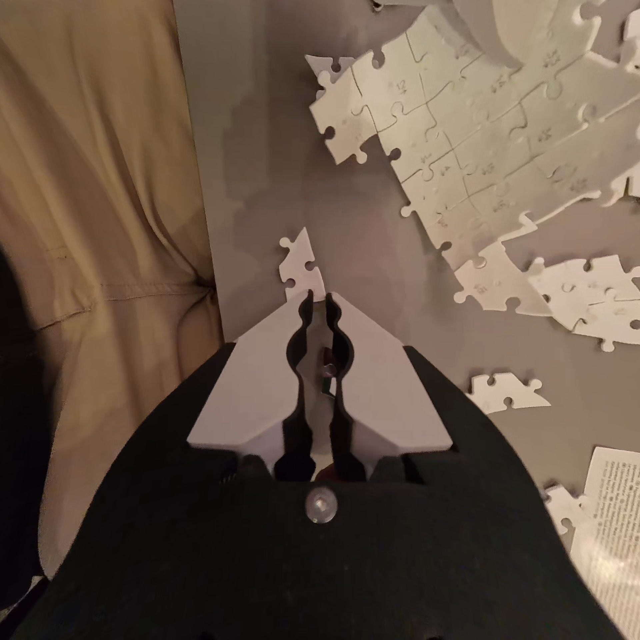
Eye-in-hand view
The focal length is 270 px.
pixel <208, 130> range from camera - 15.3 centimeters.
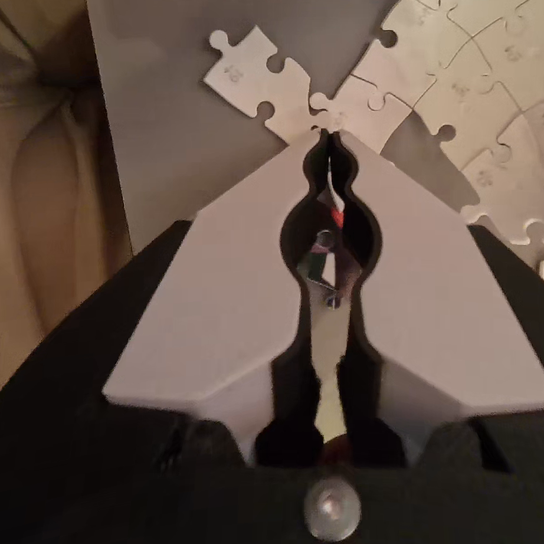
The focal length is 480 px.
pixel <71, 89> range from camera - 20.1 centimeters.
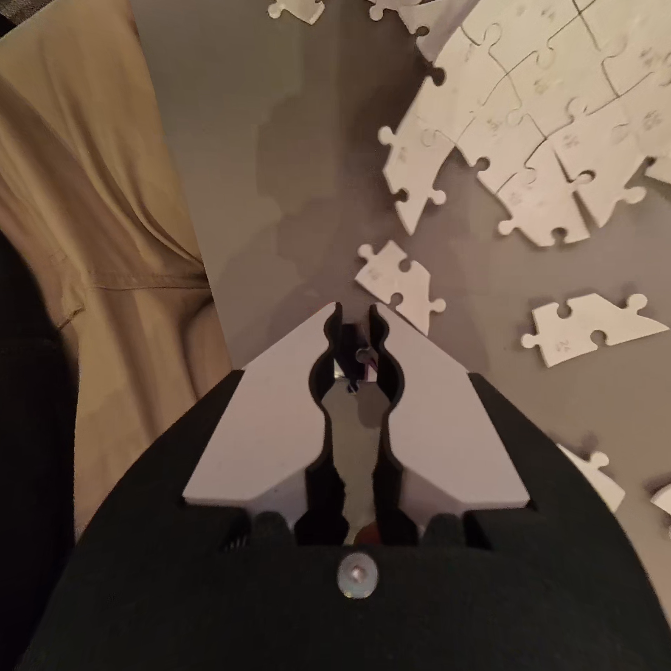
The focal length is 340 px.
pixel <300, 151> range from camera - 16.4 centimeters.
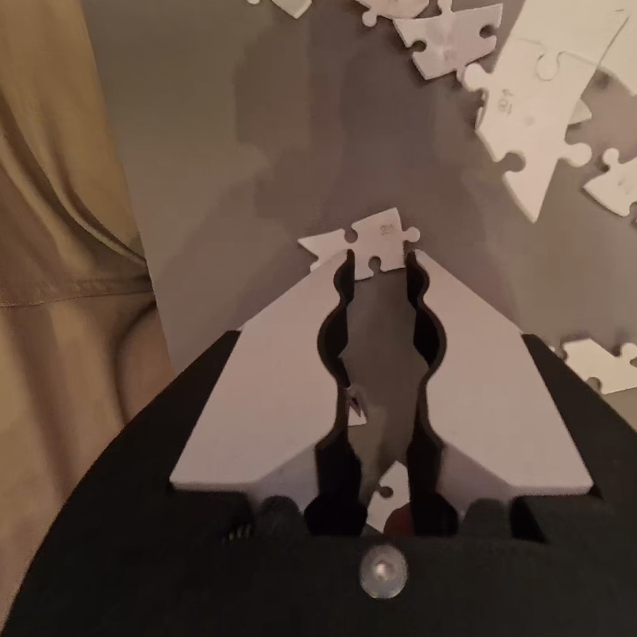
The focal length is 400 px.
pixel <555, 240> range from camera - 13.7 centimeters.
